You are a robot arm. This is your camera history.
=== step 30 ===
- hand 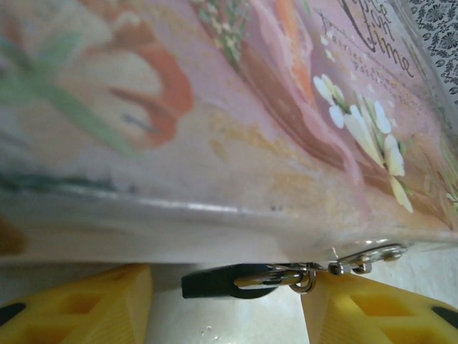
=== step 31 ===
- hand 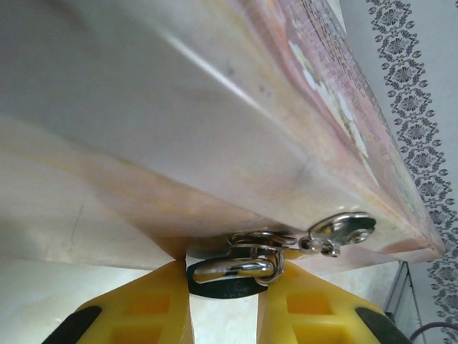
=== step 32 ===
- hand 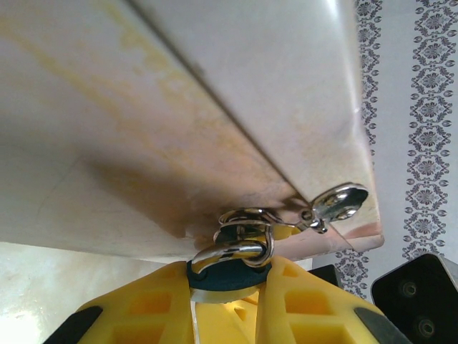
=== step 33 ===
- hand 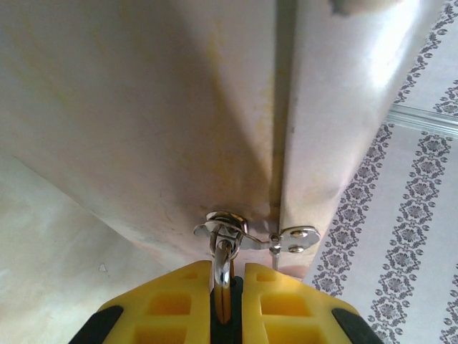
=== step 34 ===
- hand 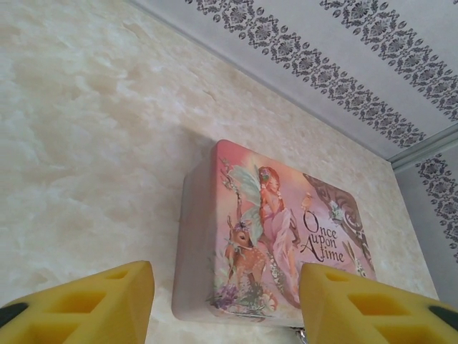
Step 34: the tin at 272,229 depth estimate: 29 centimeters.
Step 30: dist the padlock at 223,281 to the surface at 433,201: 6 centimeters.
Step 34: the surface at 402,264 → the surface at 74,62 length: 69 centimeters.
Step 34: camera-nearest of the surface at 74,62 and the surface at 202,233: The surface at 202,233.
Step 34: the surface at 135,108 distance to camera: 38 centimeters.
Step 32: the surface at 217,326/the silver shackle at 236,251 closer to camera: The silver shackle at 236,251.
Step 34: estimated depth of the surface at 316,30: 55 centimeters.
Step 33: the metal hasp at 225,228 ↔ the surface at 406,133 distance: 82 centimeters.
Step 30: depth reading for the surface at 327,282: 8 centimeters.
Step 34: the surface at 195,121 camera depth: 43 centimeters.
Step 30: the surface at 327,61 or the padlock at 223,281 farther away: The padlock at 223,281.
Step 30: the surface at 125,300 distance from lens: 7 centimeters.
